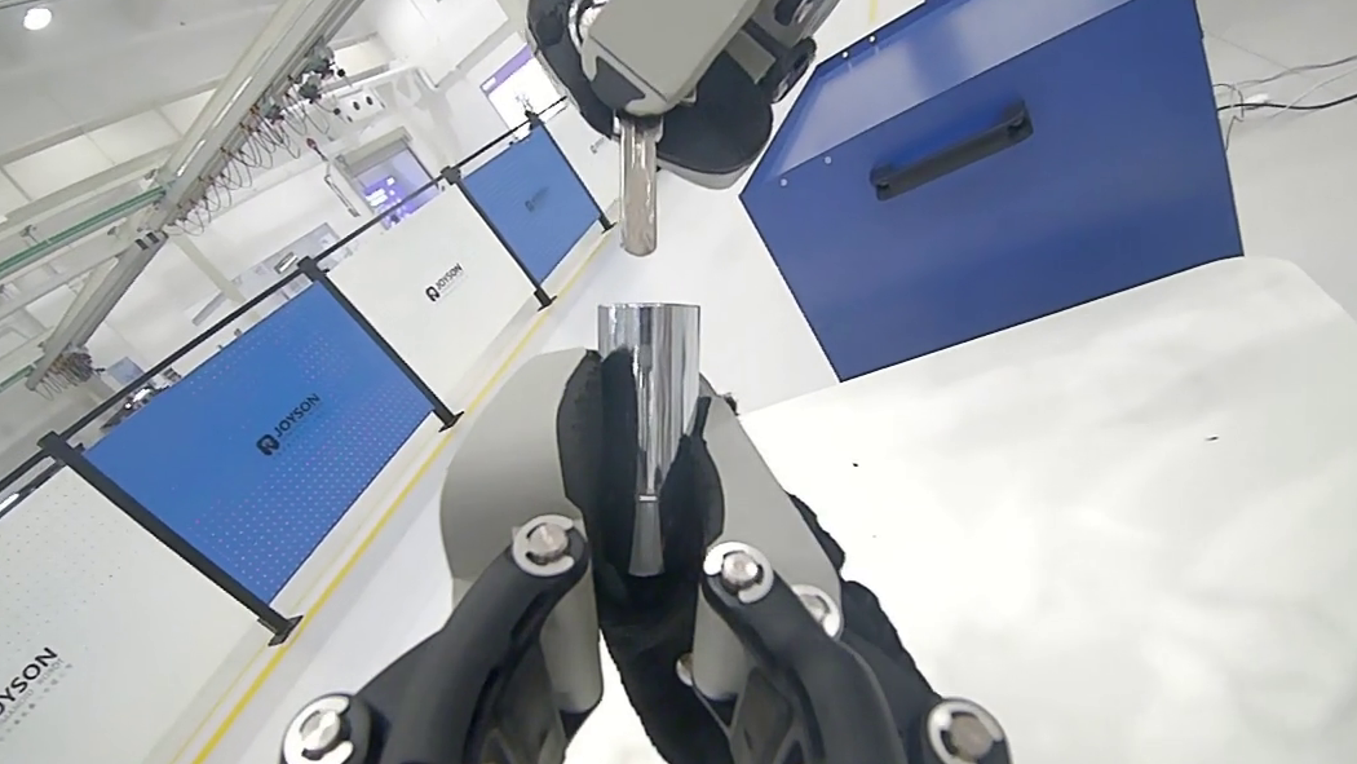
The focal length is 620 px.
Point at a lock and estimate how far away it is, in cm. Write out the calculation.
Position in the image: (644, 382)
Endpoints: (647, 302), (652, 573)
Size in pixels = √((652 - 647)² + (573 - 302)²) = 271 px
Real size ≈ 5.0 cm
Distance = focal length · real size / size in pixels = 620 · 5.0 / 271 = 11.4 cm
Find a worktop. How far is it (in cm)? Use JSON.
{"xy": [1154, 562], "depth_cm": 34.8}
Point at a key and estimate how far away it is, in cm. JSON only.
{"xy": [637, 194], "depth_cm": 12.7}
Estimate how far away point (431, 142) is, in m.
5.891
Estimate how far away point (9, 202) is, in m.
4.394
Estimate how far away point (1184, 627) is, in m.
0.314
